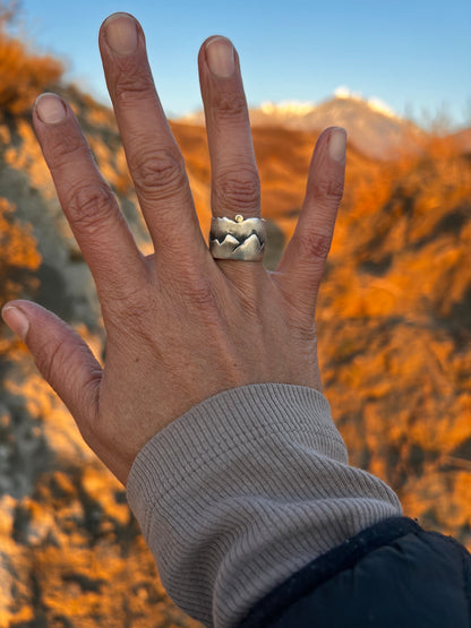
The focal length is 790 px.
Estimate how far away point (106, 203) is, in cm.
28.4
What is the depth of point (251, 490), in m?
0.237
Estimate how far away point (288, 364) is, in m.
0.286
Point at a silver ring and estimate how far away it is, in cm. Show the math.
Pixel: (238, 238)
Edge pixels: (210, 238), (265, 238)
Span in the image = 265 - 210 = 55 px
Real span ≈ 2.0 cm
Depth = focal length × real span / span in the image = 790 × 2.0 / 55 = 28.7 cm
